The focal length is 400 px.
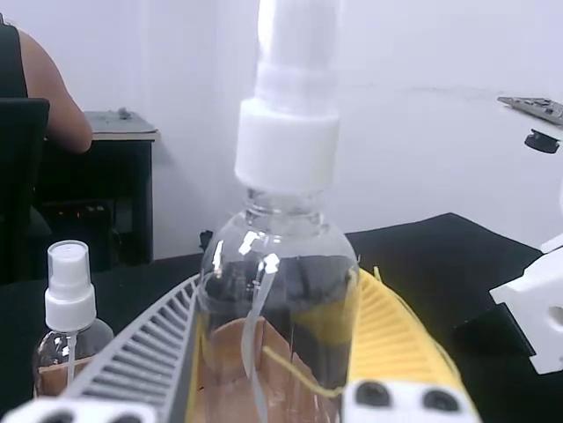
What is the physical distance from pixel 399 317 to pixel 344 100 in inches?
36.67

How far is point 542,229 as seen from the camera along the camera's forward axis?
642 millimetres

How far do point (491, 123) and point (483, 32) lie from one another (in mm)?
157

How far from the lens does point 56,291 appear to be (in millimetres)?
194

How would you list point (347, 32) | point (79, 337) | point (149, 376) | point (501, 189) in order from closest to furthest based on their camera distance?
point (149, 376) < point (79, 337) < point (501, 189) < point (347, 32)

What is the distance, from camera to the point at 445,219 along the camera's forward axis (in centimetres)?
58.1

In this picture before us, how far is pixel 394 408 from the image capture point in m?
0.073

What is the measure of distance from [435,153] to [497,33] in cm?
22.6

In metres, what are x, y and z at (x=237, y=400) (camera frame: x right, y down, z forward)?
(-0.009, 0.049, 0.103)

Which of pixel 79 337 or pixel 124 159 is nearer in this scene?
pixel 79 337

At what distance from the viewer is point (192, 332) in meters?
0.099

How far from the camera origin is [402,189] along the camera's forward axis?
0.863m

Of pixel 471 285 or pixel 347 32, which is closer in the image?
pixel 471 285

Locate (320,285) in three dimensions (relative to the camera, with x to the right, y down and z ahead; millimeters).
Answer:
(12, 19, 98)

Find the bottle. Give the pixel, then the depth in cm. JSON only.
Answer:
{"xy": [277, 300], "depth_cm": 9.6}

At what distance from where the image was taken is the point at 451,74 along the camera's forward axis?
2.434 feet

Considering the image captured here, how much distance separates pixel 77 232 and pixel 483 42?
1338 millimetres

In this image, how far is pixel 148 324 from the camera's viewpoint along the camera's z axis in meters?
0.097
